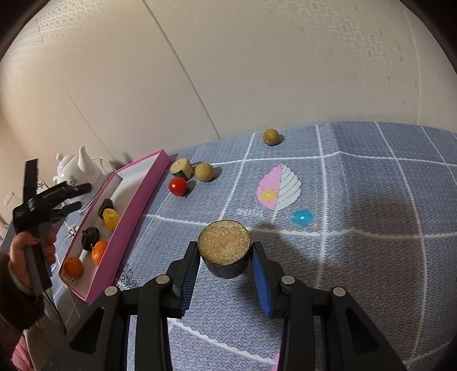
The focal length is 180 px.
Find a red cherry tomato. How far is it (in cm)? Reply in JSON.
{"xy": [176, 186], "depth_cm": 23.1}
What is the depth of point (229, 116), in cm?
28.6
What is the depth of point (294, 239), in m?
0.14
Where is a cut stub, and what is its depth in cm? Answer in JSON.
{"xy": [224, 242], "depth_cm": 11.5}
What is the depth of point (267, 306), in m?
0.07
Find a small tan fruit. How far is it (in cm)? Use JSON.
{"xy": [203, 170], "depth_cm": 22.6}
